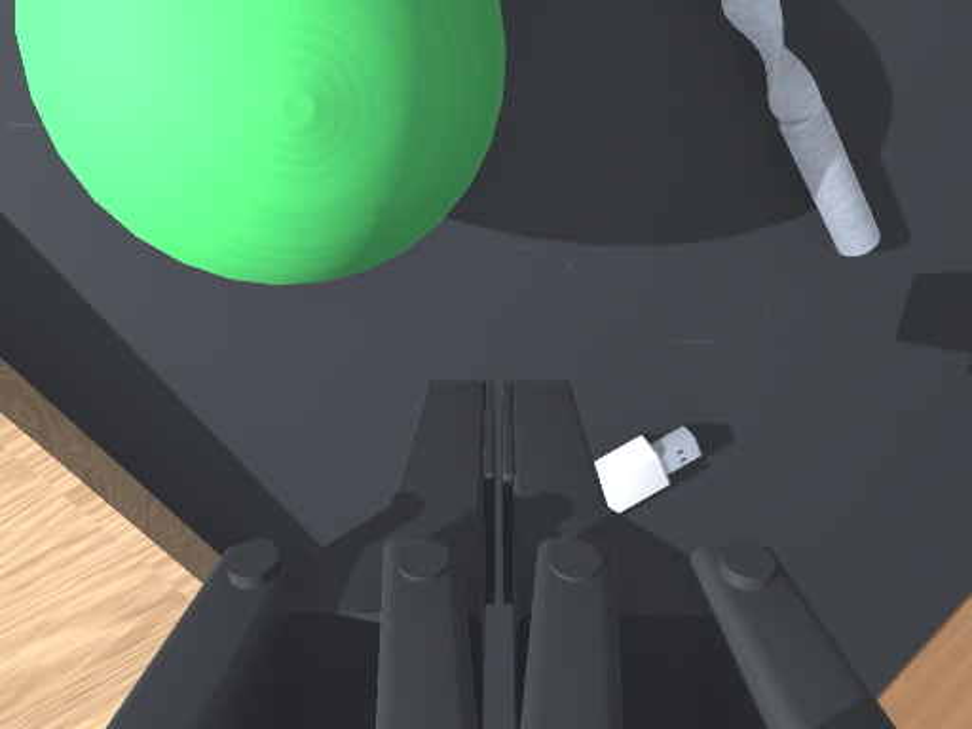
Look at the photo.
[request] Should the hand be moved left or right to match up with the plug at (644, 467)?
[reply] right
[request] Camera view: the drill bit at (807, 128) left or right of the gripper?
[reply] right
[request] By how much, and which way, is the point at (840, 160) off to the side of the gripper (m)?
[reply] 0.081 right
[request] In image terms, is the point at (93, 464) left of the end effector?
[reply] yep
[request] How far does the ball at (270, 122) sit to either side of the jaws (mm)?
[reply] 26 left
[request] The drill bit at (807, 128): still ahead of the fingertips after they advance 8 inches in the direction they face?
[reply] nope
